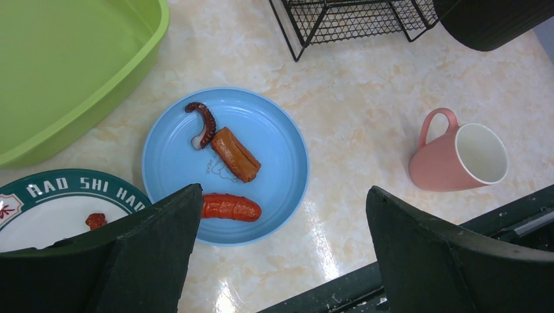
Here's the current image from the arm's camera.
Operator: The green tub at column 80, row 45 is the destination. Which way should the pink mug be pushed: left or right?
Robot: Left
Operator: Is the green tub at column 80, row 45 located up or down from the pink mug, as seen in the picture?
Robot: Up
Operator: In this wrist camera shot, should the red sausage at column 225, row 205 be moved to the right or to the left to line up with the gripper?
Robot: Right
Operator: So in this shot, is the blue plate at column 178, row 166 right or left of the green tub at column 80, row 45?
Robot: Right
Operator: Quick check: if the gripper pushes 0.08 m straight ahead, do the fingertips go beyond the blue plate at column 178, row 166?
Robot: No
